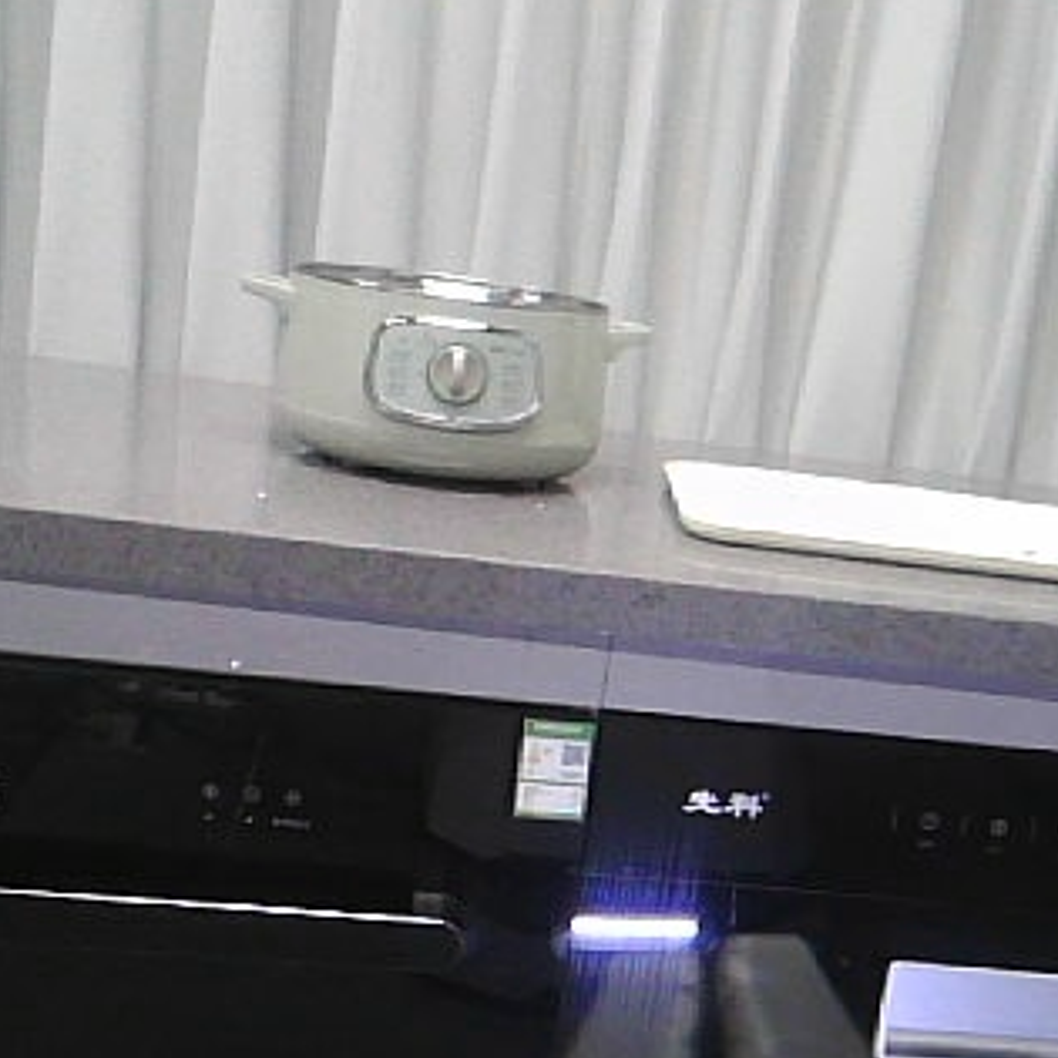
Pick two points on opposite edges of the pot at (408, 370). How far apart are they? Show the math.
Physical span ≈ 23.2 cm
Edges: (280, 352), (603, 398)
Span in the image = √((603 − 280)² + (398 − 352)²) = 326 px
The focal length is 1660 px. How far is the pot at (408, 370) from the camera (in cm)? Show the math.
Depth = focal length × physical span ÷ span in the image = 1660 × 23.2 ÷ 326 = 118.1 cm
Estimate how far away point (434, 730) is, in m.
1.019
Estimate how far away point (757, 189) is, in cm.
154.8
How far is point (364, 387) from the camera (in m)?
1.146
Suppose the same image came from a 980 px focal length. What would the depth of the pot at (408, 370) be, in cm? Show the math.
Depth = focal length × physical span ÷ span in the image = 980 × 23.2 ÷ 326 = 69.7 cm
